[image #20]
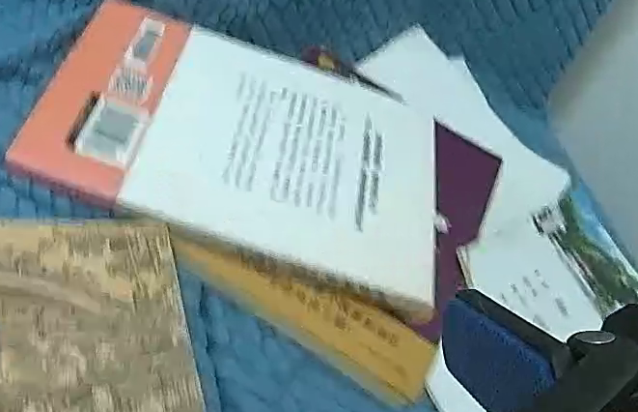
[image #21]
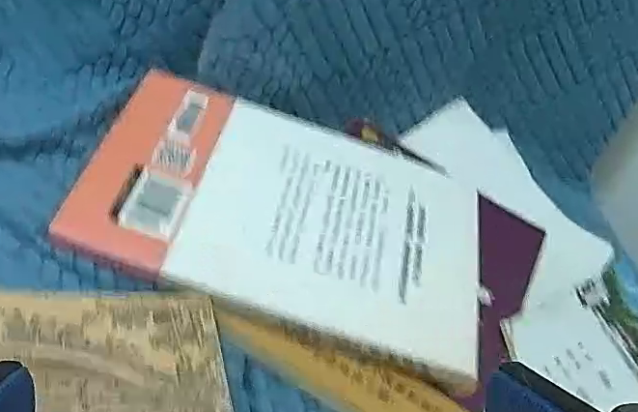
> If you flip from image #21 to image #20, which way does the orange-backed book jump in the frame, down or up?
up
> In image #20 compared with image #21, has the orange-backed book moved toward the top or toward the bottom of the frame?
toward the top
